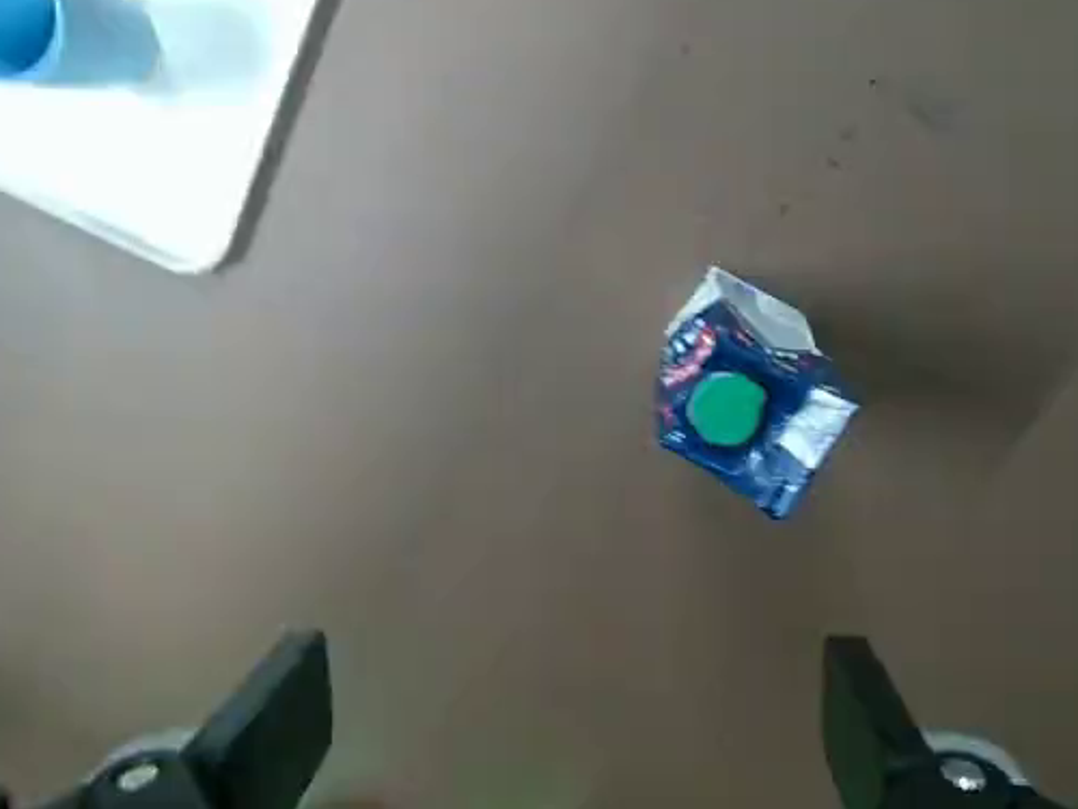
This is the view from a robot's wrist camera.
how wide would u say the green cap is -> Around 35 millimetres, I'd say.
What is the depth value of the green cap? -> 387 millimetres, roughly.
